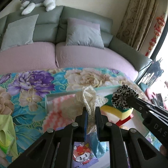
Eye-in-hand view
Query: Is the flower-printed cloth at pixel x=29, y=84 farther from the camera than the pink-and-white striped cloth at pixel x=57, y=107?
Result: yes
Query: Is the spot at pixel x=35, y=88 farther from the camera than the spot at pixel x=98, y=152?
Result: yes
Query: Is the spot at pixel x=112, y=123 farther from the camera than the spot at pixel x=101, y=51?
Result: no
